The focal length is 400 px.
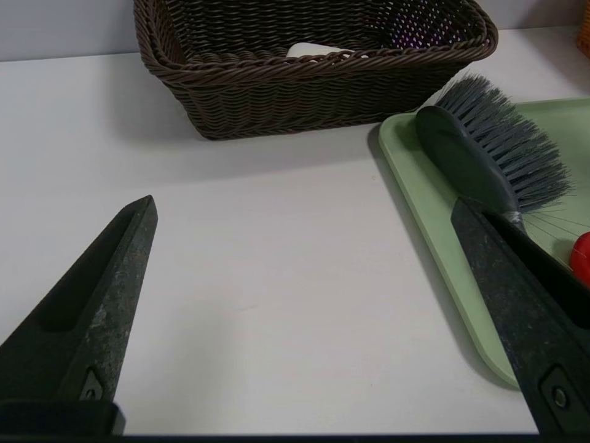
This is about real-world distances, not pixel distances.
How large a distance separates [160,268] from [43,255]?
0.09 metres

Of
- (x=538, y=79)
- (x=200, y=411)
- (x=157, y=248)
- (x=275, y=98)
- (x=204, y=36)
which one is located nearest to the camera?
(x=200, y=411)

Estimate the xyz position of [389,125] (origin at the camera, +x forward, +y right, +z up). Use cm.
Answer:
(39.5, 9.2, 9.5)

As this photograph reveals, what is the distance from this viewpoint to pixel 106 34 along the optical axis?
1.416 ft

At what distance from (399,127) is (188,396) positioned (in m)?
0.31

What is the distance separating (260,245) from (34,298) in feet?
0.56

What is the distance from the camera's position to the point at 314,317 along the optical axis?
0.28 meters

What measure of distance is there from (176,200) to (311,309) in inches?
5.72

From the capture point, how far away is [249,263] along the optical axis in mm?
303

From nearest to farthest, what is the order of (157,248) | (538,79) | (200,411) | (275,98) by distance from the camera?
(200,411)
(157,248)
(275,98)
(538,79)

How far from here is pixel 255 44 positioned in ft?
1.47

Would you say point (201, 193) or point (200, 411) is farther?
point (201, 193)

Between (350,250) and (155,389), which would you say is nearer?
(155,389)

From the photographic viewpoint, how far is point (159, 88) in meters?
0.42

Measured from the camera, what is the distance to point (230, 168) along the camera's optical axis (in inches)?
14.12

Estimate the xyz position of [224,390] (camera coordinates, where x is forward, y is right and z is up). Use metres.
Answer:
(0.249, -0.045, -0.107)

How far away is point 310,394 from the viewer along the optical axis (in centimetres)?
25.3

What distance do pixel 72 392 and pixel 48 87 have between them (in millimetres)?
447

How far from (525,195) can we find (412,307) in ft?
0.42

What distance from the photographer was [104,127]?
1.236 ft

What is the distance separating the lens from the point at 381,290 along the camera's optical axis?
0.986 ft

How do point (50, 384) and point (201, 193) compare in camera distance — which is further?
point (201, 193)

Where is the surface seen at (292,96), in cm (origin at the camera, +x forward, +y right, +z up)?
(33.3, -0.3, 10.5)
